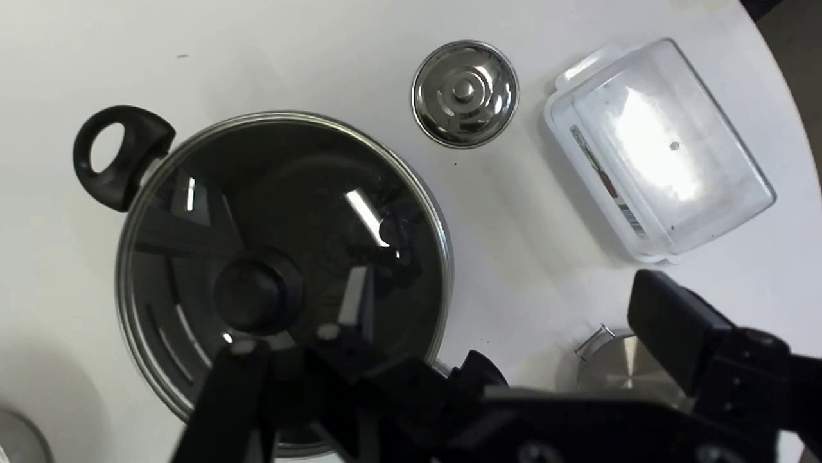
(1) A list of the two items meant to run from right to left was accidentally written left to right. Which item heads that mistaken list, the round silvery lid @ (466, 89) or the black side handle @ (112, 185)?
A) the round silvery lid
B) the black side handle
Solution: B) the black side handle
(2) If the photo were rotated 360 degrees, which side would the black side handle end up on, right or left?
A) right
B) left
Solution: B) left
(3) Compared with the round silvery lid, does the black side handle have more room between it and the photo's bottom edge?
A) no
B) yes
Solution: A) no
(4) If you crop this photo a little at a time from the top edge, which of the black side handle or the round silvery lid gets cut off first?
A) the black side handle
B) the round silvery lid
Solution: B) the round silvery lid
